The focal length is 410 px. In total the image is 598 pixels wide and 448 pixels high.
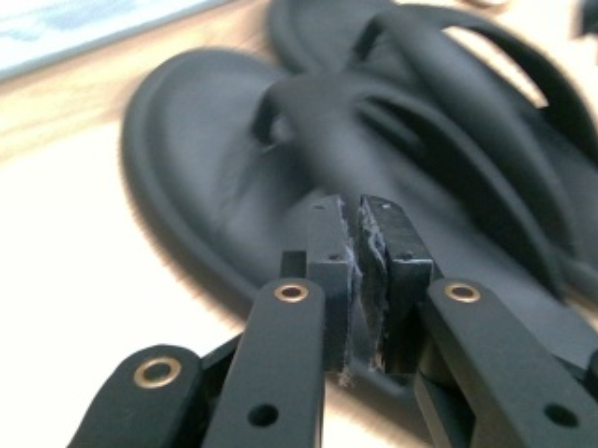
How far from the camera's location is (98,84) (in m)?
0.194

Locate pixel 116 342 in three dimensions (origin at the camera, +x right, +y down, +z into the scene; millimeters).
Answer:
(-68, 44, 152)

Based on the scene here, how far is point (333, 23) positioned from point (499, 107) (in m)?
0.124

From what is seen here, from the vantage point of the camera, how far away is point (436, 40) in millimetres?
181

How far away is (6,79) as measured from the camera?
180 millimetres

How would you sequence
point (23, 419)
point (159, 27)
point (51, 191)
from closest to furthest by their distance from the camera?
point (23, 419) < point (51, 191) < point (159, 27)

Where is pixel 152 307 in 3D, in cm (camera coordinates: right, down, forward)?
(-5.8, 3.3, 16.1)

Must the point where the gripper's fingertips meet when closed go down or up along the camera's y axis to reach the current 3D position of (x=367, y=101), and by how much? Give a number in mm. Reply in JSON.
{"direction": "up", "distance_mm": 55}

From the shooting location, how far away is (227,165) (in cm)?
18.1

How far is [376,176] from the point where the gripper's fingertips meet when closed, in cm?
4.5

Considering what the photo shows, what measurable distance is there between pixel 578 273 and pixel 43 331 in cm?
24.3

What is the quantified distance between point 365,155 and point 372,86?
0.042m

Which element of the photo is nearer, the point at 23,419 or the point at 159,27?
the point at 23,419

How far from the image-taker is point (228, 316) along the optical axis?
16.9 cm

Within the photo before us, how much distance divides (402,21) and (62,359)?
0.657ft

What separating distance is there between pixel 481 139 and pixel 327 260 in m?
0.138

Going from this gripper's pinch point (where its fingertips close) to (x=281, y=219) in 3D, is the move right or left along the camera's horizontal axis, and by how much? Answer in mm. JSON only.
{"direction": "left", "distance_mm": 21}

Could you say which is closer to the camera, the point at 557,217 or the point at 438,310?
the point at 438,310

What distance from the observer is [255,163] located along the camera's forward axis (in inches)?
7.30

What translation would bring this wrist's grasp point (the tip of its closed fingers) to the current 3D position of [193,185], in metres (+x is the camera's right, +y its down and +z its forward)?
(-0.057, -0.018, 0.061)

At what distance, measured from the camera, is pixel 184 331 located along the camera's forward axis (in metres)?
0.161

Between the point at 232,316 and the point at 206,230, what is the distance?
0.122 feet

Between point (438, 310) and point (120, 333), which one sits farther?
point (120, 333)

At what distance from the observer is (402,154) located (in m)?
0.198

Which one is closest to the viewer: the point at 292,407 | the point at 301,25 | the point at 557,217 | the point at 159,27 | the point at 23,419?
the point at 292,407

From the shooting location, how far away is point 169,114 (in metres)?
0.183

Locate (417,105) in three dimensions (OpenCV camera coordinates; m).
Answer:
(0.053, -0.053, 0.179)
